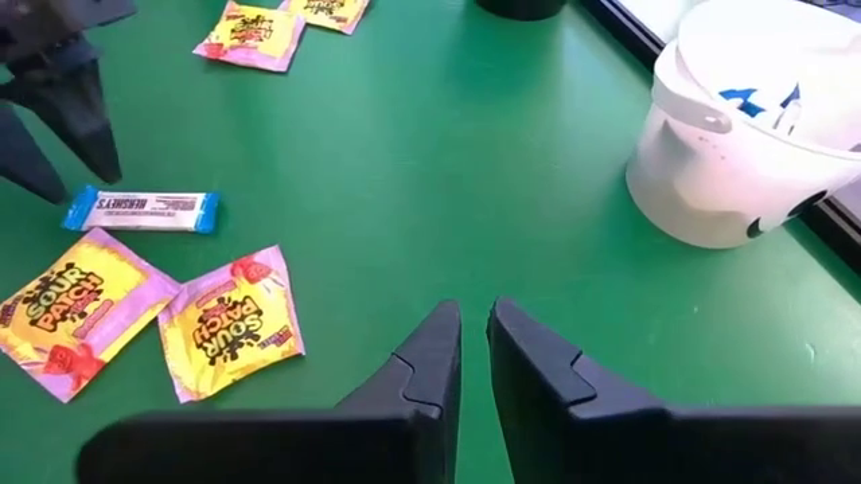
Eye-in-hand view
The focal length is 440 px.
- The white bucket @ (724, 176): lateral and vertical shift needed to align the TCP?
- 16.0 cm right, then 0.2 cm up
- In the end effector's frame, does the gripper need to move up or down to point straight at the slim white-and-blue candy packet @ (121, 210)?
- down
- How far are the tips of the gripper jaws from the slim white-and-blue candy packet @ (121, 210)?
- 29.4 cm
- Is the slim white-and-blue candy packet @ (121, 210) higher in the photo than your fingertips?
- yes
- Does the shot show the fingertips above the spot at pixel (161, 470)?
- yes
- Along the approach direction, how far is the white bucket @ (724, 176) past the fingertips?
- 16.0 cm
